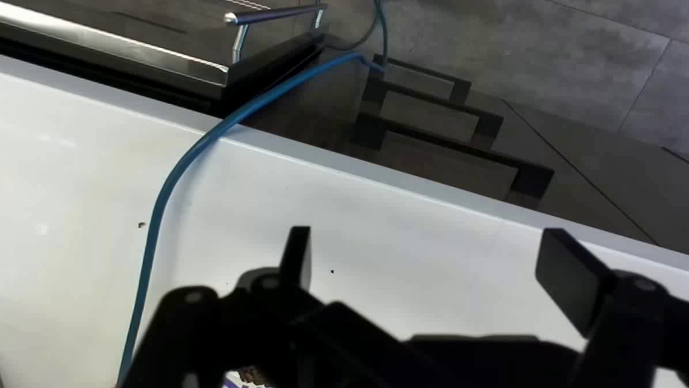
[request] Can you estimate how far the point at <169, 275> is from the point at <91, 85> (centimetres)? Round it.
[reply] ~18 cm
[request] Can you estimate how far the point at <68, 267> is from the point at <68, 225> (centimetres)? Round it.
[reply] ~5 cm
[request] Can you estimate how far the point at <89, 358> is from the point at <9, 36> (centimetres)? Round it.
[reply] ~34 cm
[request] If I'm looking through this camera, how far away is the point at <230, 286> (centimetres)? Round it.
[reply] ~41 cm
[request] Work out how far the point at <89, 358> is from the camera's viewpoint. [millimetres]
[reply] ~473 mm
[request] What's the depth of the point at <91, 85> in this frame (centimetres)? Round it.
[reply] ~35 cm
